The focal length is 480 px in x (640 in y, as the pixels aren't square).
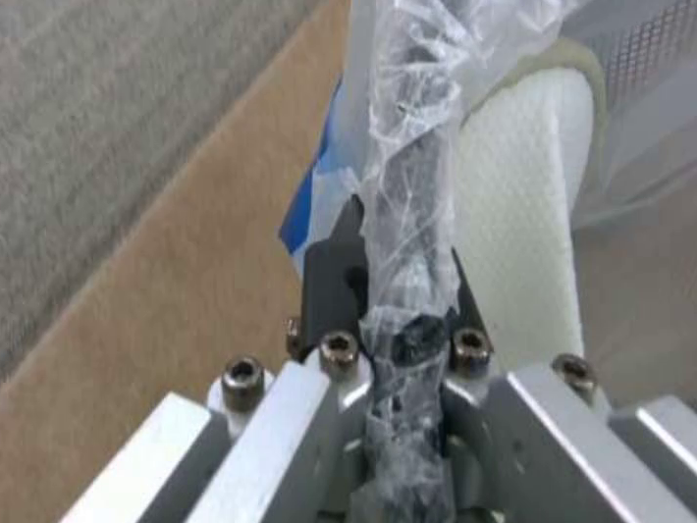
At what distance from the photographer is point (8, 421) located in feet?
1.300

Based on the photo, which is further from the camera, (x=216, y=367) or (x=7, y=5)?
(x=7, y=5)

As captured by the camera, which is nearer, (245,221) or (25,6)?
(245,221)

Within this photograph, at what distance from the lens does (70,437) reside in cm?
40.0

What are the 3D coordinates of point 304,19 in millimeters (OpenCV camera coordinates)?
(-61, -253, 648)

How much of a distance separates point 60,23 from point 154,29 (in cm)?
11.6

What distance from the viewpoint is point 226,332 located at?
0.459 meters

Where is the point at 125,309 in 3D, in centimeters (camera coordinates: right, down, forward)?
(-21.5, 3.5, 45.0)

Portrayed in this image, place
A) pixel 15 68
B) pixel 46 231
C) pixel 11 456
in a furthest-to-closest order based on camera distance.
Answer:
1. pixel 15 68
2. pixel 46 231
3. pixel 11 456

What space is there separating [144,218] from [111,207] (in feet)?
0.128

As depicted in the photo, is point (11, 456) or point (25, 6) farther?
point (25, 6)

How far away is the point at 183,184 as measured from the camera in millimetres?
514

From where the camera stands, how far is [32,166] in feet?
1.628

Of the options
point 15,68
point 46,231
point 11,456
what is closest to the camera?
point 11,456

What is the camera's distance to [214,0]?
637 mm

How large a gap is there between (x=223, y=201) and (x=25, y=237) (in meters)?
0.200

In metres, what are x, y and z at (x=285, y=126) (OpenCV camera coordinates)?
(-0.076, -0.123, 0.569)

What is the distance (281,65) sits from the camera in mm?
606

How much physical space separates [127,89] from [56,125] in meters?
0.084

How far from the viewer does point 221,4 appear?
63.6cm

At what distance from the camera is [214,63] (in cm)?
59.4

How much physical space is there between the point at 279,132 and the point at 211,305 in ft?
0.605

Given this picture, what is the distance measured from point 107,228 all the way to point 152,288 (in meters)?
0.077
